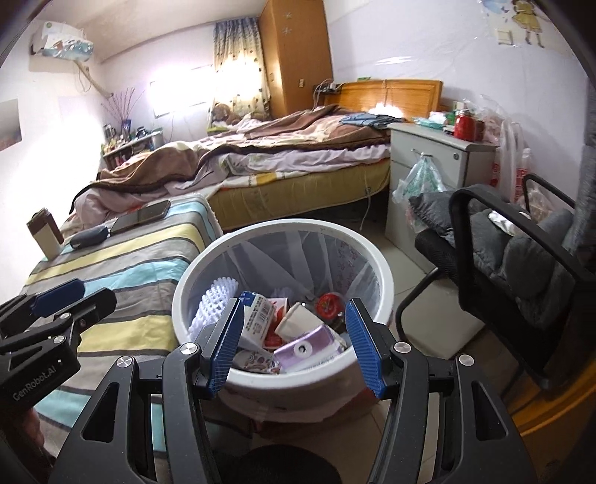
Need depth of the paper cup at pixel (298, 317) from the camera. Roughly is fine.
The distance between the lens and the paper cup at pixel (298, 317) is 10in.
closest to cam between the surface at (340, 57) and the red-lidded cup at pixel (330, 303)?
Of the surface at (340, 57) and the red-lidded cup at pixel (330, 303), the one in front from the camera's view is the red-lidded cup at pixel (330, 303).
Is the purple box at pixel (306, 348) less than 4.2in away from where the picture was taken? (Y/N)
N.
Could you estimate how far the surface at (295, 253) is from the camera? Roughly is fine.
From where the picture was taken, the surface at (295, 253) is about 14in away.
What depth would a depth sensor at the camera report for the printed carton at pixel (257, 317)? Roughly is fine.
The depth of the printed carton at pixel (257, 317) is 10in.
